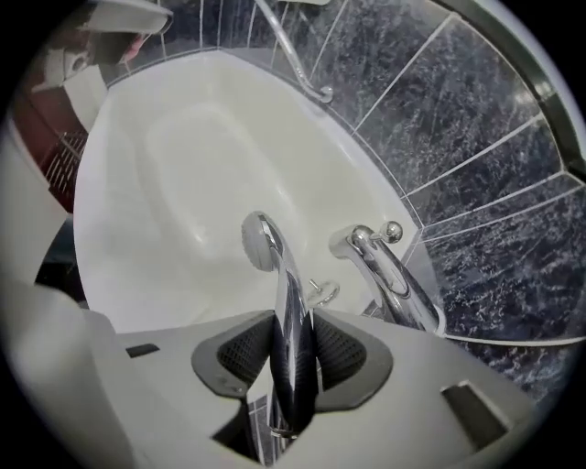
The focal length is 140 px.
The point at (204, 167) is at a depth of 33.7 centimetres.
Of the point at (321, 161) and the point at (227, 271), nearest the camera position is the point at (321, 161).
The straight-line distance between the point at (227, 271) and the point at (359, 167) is 47.6 centimetres.
